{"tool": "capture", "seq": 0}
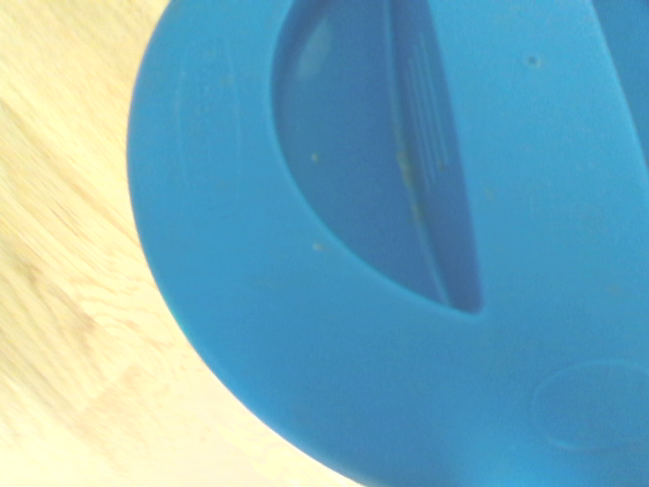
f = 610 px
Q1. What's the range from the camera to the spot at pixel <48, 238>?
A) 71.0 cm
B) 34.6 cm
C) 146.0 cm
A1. B)

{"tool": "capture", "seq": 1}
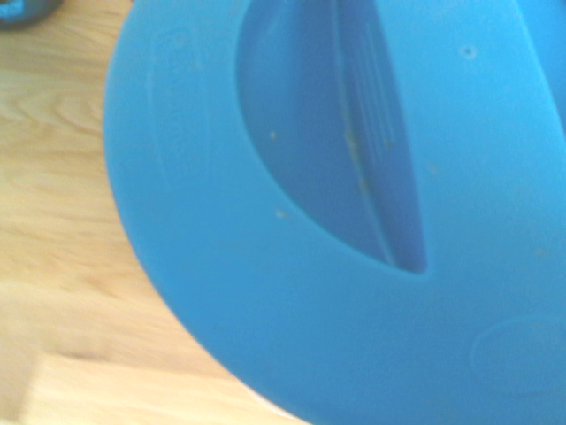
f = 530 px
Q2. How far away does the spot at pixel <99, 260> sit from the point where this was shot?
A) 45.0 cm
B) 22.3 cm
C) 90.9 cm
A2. A)

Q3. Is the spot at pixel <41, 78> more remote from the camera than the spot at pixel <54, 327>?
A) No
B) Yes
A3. B)

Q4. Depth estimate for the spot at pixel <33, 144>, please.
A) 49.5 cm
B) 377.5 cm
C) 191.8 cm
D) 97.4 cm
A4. A)

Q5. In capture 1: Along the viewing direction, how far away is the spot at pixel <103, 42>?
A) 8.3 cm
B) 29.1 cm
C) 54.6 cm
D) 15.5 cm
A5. C)

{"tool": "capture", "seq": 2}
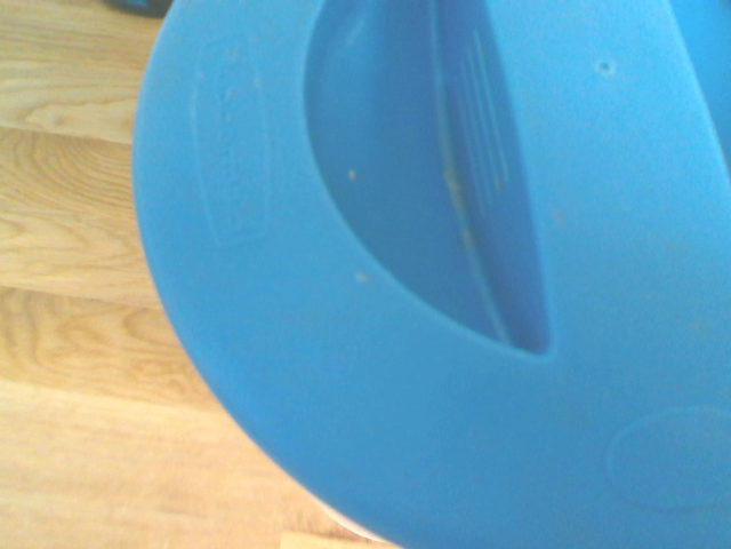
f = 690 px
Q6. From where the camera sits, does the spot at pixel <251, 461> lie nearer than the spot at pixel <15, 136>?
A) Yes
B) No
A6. A)

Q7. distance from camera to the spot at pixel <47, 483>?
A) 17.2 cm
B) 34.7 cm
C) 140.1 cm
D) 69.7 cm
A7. B)

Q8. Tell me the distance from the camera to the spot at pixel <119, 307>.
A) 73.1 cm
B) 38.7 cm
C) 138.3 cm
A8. B)

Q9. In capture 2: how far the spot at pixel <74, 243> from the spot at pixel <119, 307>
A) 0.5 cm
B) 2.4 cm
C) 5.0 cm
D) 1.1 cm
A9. C)

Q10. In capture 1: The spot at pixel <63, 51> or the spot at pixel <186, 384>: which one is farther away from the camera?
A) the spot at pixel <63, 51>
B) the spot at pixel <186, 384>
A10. A)

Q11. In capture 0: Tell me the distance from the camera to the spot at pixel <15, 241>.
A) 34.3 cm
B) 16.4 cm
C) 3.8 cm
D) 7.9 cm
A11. A)

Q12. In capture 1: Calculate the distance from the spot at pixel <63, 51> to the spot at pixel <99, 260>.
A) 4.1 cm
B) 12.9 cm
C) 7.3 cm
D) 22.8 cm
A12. D)

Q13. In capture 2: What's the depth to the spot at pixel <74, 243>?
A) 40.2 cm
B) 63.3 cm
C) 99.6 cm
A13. A)

